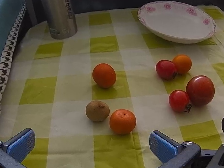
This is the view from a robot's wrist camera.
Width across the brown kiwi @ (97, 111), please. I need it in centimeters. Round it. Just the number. 3
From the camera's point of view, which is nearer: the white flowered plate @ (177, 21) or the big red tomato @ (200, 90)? big red tomato
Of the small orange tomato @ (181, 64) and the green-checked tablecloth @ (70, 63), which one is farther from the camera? green-checked tablecloth
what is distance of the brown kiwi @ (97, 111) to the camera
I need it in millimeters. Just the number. 215
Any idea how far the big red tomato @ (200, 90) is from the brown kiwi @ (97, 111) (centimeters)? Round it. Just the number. 14
